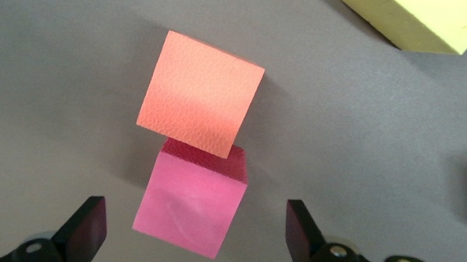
For the gripper to line up with the orange block seen at column 200, row 94, what vertical move in the gripper's own frame is needed, in millimetres? Use signs: + is down.

-63

How far across, left or right, is the orange block seen at column 200, row 94 from the jaws, in millimetres? Positive means right.

+1

